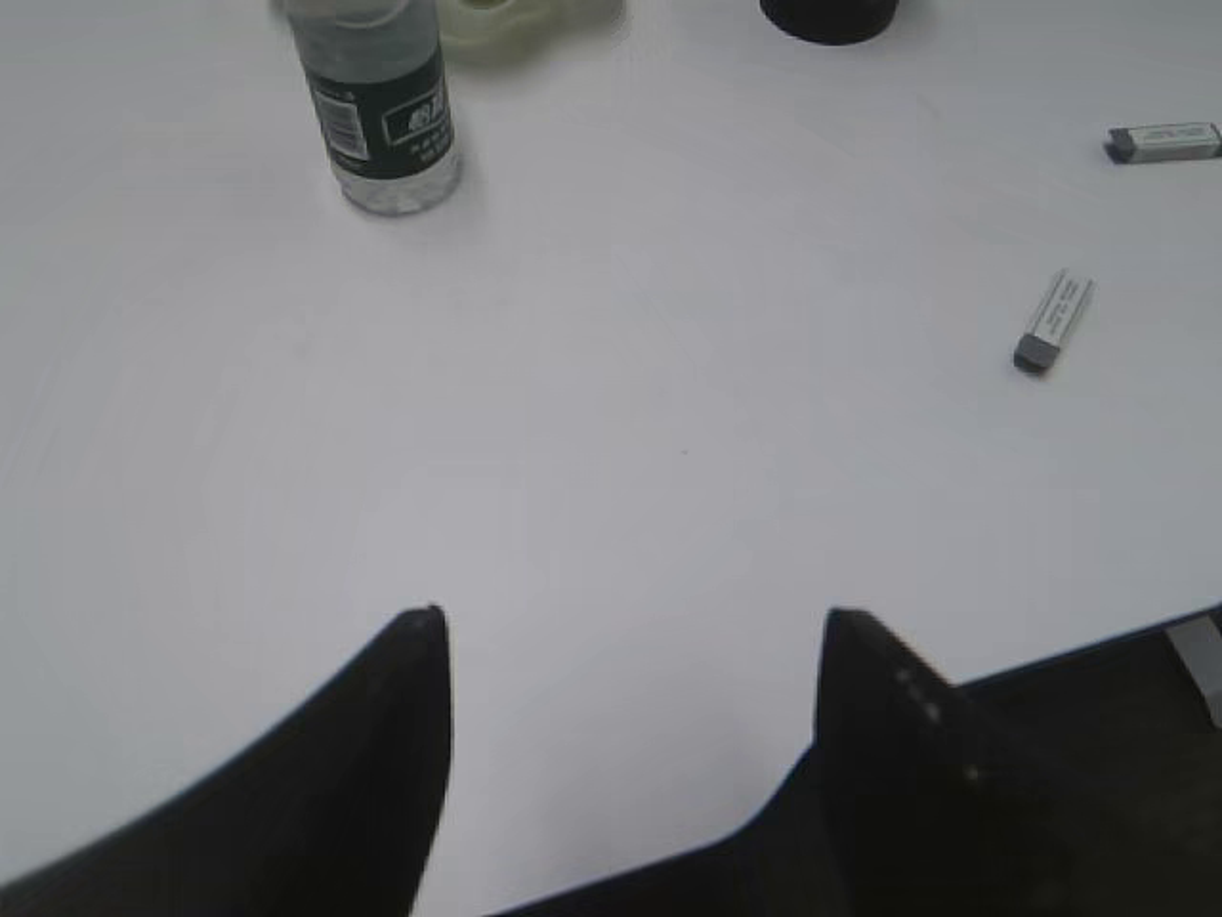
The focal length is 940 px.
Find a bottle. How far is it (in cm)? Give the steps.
Location: (371, 52)
Opposite edges: (317, 111), (445, 91)
Span in pixels = √((445 - 317)² + (111 - 91)²) = 130 px
Actual span ≈ 5.4 cm
Distance = focal length · actual span / span in pixels = 940 · 5.4 / 130 = 39.0 cm
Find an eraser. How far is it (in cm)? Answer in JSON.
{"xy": [1072, 291], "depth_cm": 41.6}
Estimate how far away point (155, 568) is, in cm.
34.8
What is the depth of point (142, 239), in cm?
42.9
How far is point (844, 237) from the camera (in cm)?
44.3
